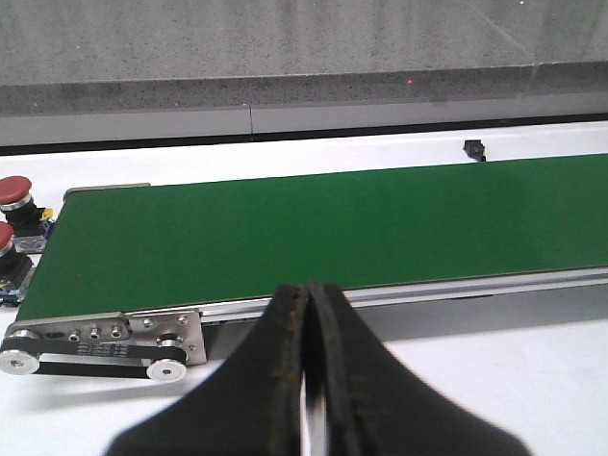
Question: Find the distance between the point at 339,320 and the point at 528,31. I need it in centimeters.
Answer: 74.4 centimeters

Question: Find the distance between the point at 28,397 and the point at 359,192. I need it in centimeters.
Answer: 31.9 centimeters

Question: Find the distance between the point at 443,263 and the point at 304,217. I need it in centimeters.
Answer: 12.4 centimeters

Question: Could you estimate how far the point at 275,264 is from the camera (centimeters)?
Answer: 37.9 centimeters

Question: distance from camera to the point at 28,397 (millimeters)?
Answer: 370 millimeters

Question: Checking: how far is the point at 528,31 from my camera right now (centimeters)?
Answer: 69.0 centimeters

